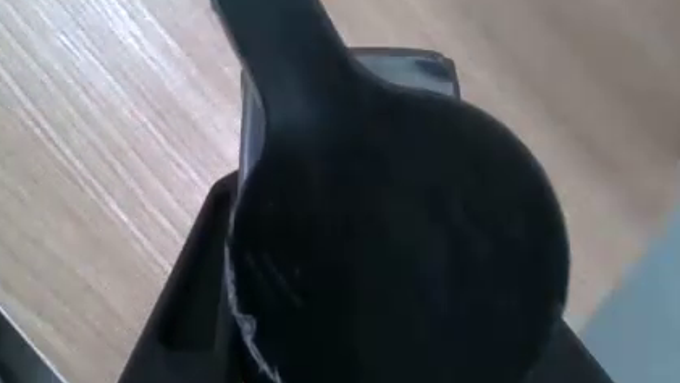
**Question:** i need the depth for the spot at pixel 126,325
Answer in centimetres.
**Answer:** 22.0 cm

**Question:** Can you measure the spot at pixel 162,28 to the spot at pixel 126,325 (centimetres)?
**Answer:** 14.6 cm

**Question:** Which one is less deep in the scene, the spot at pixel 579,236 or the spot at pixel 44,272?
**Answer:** the spot at pixel 44,272

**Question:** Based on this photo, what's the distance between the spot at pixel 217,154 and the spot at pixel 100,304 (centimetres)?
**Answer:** 8.7 cm

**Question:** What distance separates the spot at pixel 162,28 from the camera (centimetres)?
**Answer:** 26.0 cm

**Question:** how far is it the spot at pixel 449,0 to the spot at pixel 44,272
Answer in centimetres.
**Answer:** 26.2 cm

